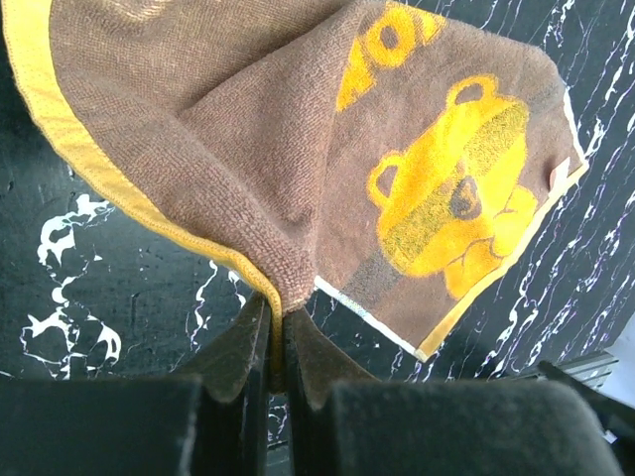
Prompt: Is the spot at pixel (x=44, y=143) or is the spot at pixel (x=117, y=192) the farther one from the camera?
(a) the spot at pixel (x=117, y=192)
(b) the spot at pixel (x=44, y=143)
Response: b

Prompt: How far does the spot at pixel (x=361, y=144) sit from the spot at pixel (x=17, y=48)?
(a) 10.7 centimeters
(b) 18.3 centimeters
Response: b

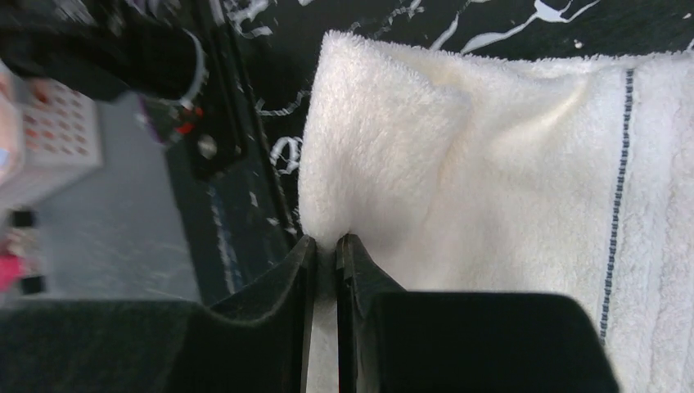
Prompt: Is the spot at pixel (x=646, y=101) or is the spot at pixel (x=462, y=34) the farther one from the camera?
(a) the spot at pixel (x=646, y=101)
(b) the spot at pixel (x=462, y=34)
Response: b

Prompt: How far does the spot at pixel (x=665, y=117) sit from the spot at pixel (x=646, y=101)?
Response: 1.0 centimeters

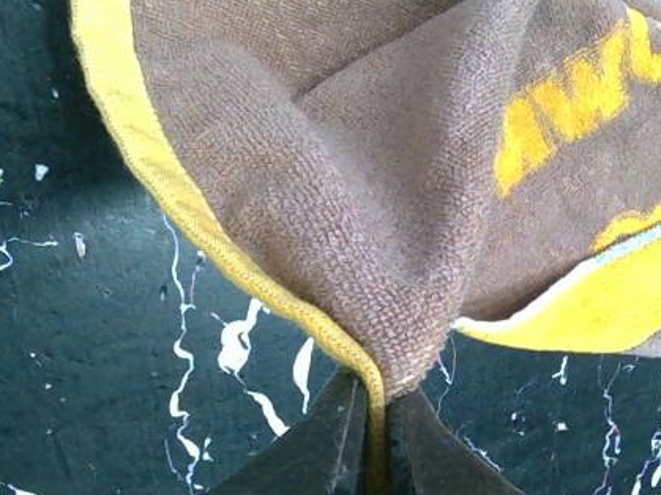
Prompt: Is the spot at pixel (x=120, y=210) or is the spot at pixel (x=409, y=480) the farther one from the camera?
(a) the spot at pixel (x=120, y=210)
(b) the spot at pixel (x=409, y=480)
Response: a

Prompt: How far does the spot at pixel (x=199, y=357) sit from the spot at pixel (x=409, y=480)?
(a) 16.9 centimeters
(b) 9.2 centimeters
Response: a

